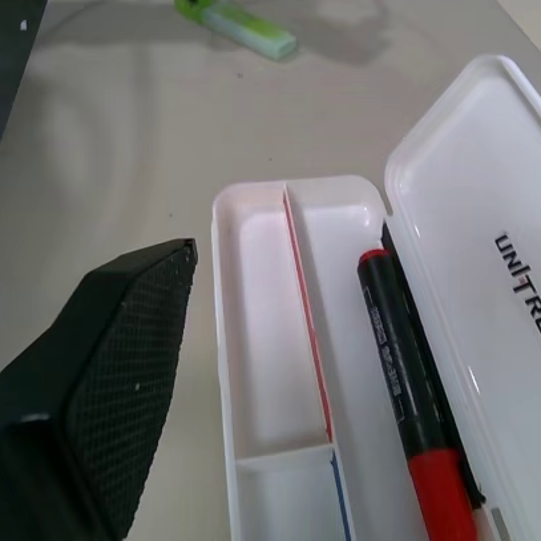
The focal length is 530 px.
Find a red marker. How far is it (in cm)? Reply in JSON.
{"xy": [432, 461], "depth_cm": 18.4}
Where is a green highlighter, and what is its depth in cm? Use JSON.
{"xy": [213, 12], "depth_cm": 38.2}
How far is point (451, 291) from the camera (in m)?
0.213
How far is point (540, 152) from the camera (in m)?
0.177
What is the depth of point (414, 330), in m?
0.219
